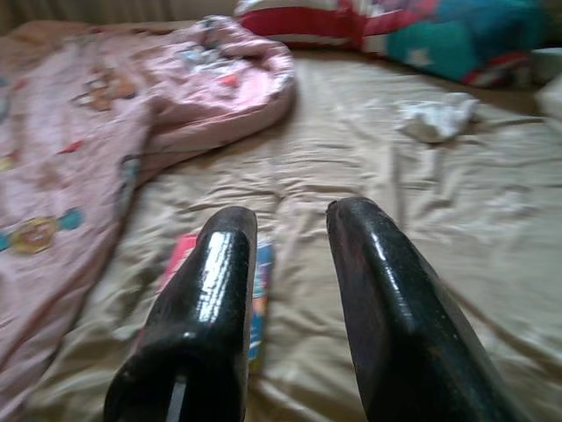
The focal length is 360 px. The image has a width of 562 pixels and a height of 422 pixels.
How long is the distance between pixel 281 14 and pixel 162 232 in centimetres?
81.1

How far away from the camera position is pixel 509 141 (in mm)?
722

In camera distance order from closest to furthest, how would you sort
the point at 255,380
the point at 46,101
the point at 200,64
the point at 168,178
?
the point at 255,380
the point at 168,178
the point at 46,101
the point at 200,64

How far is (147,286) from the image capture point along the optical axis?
19.25 inches

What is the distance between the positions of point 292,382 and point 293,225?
0.806 feet

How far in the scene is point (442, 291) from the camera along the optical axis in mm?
65

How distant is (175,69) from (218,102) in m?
0.24

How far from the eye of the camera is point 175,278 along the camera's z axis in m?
0.07

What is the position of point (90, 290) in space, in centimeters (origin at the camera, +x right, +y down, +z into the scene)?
(-26.5, 11.6, 49.0)

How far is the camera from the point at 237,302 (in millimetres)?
62

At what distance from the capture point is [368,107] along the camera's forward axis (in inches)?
33.08

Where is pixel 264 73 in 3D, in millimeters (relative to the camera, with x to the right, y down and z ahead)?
(-44, -371, 976)

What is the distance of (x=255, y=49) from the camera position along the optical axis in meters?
1.02

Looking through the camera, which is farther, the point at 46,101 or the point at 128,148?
the point at 46,101

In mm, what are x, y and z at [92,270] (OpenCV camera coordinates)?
(-265, 89, 495)

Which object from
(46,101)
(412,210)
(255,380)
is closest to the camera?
(255,380)

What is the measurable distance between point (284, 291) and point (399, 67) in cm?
77.4

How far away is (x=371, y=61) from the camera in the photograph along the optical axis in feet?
3.30

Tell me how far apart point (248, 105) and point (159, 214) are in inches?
12.71

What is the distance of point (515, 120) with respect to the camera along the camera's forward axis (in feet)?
2.55

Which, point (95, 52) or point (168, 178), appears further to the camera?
point (95, 52)

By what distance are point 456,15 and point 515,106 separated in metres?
0.26

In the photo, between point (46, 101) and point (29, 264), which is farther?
point (46, 101)
